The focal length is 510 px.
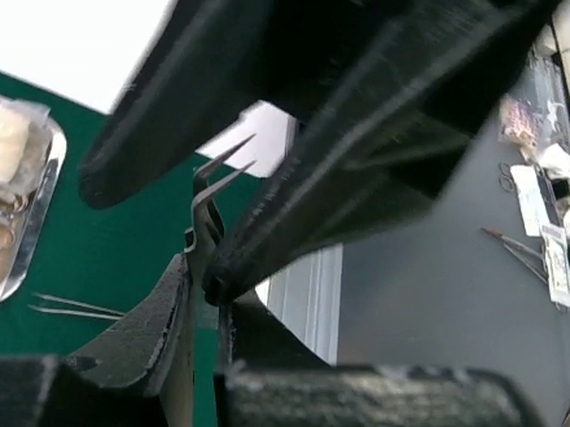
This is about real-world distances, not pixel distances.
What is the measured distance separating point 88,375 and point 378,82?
7.3 centimetres

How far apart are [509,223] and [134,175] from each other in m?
0.764

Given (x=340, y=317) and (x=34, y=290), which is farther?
(x=340, y=317)

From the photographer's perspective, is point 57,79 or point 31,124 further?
point 57,79

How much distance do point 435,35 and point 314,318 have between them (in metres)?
0.473

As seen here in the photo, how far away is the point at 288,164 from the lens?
0.100 meters

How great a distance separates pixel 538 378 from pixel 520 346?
46mm

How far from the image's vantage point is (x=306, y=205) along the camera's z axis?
103 millimetres

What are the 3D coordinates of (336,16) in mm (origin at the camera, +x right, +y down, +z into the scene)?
(14, -55, 143)

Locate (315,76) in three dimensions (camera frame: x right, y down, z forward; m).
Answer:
(0.009, -0.042, 0.157)

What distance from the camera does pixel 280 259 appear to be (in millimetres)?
111

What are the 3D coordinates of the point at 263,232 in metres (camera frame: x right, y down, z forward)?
(-0.004, 0.004, 0.098)

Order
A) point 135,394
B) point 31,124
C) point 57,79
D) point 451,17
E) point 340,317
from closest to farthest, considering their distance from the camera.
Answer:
point 135,394
point 451,17
point 31,124
point 57,79
point 340,317

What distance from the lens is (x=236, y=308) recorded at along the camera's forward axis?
0.101 metres

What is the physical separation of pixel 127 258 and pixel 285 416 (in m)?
0.449

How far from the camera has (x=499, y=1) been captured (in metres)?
0.099

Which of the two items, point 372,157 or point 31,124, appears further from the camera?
point 31,124

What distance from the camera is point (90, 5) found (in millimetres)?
529

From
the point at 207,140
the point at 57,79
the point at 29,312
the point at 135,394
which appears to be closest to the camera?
the point at 135,394

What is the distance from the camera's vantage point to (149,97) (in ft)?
0.351

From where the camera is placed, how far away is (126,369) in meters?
0.068

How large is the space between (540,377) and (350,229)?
690 mm

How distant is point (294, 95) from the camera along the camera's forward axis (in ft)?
0.537
